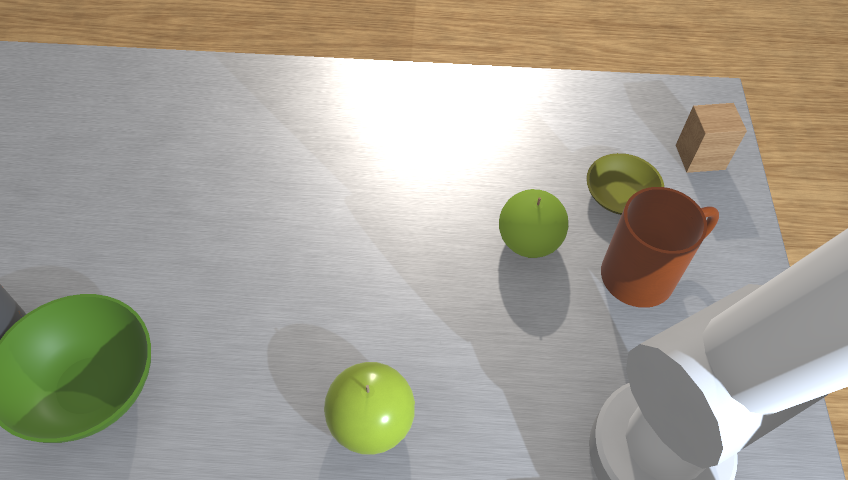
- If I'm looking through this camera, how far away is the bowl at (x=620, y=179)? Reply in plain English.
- From where the picture was taken, the bowl at (x=620, y=179) is about 32.5 in away.
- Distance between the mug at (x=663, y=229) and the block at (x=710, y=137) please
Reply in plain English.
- The mug at (x=663, y=229) and the block at (x=710, y=137) are 5.0 in apart.
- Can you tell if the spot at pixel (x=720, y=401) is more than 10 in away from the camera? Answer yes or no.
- yes
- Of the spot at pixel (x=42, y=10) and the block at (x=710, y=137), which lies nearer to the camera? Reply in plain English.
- Of the spot at pixel (x=42, y=10) and the block at (x=710, y=137), the shallower in depth is the block at (x=710, y=137).
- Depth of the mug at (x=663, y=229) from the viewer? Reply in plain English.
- The distance from the camera to the mug at (x=663, y=229) comes out to 29.3 in.
